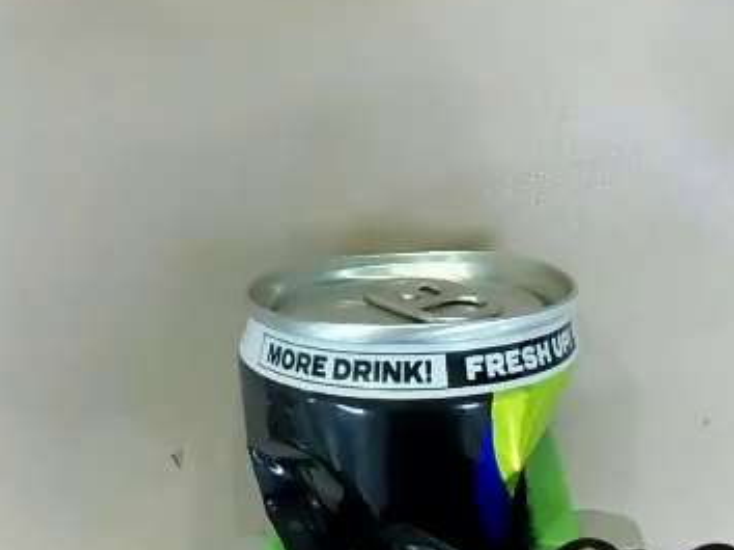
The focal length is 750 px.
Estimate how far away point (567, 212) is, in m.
0.139
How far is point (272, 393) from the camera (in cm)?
10.7
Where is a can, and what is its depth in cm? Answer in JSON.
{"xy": [407, 376], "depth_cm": 10.0}
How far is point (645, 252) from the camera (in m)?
0.139
